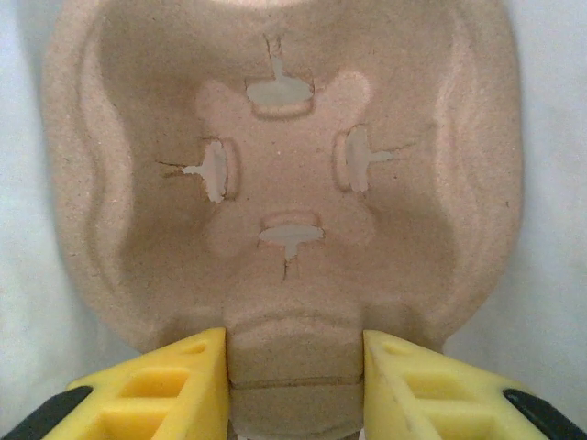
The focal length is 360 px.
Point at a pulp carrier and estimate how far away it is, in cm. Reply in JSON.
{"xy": [293, 184], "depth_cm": 12.3}
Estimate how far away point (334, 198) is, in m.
0.122
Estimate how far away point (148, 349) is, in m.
0.088
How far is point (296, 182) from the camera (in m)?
0.123
